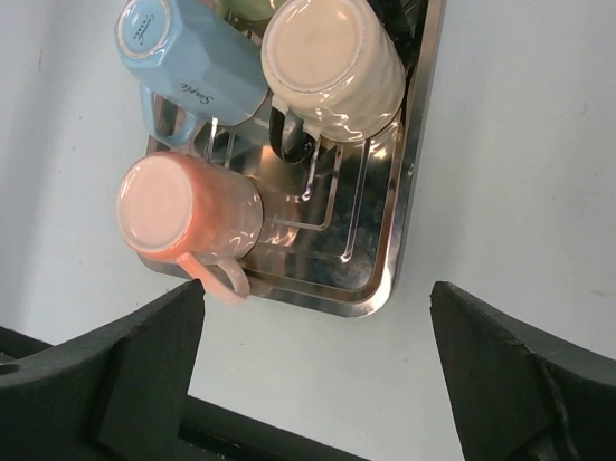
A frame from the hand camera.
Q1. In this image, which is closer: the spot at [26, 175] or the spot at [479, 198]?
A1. That's the spot at [479, 198].

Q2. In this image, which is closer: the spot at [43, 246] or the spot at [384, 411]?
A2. That's the spot at [384, 411].

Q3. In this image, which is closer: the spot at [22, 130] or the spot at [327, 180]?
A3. That's the spot at [327, 180].

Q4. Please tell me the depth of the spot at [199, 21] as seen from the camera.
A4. The camera is 0.310m from the spot at [199, 21].

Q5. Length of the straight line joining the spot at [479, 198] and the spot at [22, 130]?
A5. 0.512m

